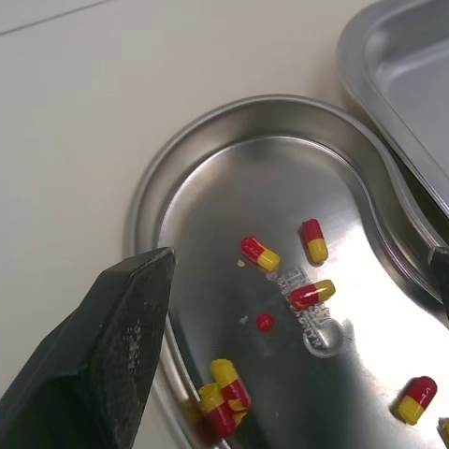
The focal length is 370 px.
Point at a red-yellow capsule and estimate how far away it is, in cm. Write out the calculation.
Location: (305, 296)
Opposite edges: (290, 303), (333, 286)
Size in pixels = √((333 - 290)² + (303 - 286)²) = 46 px
Physical size ≈ 1.8 cm
Depth = focal length · physical size / size in pixels = 370 · 1.8 / 46 = 14.5 cm
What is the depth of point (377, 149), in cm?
14.8
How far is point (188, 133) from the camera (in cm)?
15.3
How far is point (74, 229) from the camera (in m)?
0.162
